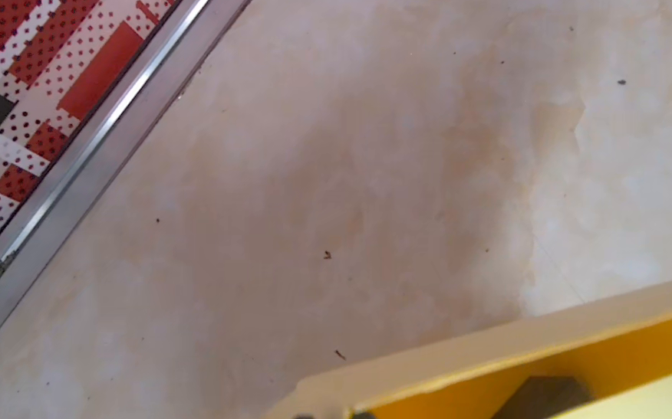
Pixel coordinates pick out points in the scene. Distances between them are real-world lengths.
distance the spot at pixel x=41, y=307 to the spot at pixel x=146, y=356: 0.070 m
distance the spot at pixel x=476, y=94 to the spot at pixel x=398, y=247: 0.094 m
distance the spot at pixel x=80, y=130 to the spot at pixel x=321, y=170: 0.177 m
distance from camera to the spot at pixel x=398, y=247: 0.284 m
the spot at pixel x=380, y=258 distance from lens: 0.284 m
the spot at pixel x=146, y=356/the spot at pixel x=80, y=130 closer to camera: the spot at pixel x=146, y=356
the spot at pixel x=41, y=307 camera range: 0.302 m
the spot at pixel x=476, y=94 camera depth: 0.295 m
